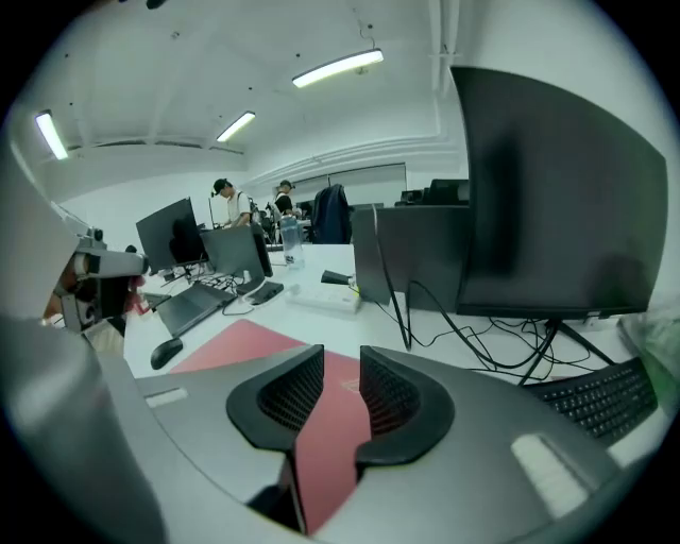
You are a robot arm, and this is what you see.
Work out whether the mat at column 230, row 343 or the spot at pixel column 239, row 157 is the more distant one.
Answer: The spot at pixel column 239, row 157
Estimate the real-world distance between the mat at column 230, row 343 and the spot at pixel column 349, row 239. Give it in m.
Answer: 1.149 metres
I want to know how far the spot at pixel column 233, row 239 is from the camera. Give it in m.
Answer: 0.597 metres
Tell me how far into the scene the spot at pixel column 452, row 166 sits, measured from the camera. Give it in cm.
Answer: 229.0 centimetres
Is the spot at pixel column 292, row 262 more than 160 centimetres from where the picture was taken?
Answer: No
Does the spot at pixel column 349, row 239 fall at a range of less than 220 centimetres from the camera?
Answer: Yes
